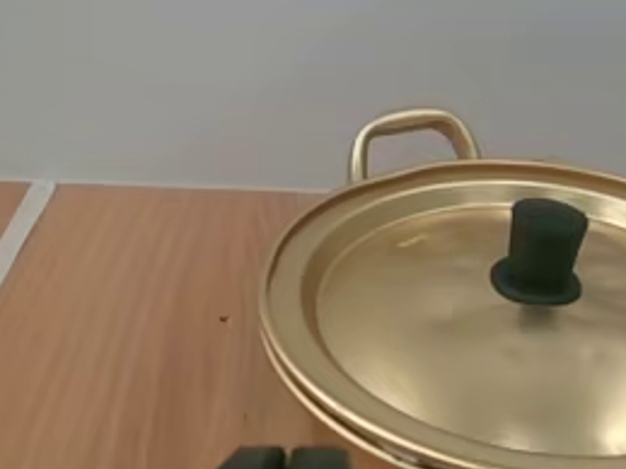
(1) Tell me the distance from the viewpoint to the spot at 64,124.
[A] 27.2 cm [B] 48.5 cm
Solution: B
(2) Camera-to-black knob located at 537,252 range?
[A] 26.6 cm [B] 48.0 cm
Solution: A
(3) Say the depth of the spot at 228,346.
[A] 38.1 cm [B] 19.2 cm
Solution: A
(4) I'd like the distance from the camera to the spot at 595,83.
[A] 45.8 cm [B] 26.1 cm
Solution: A
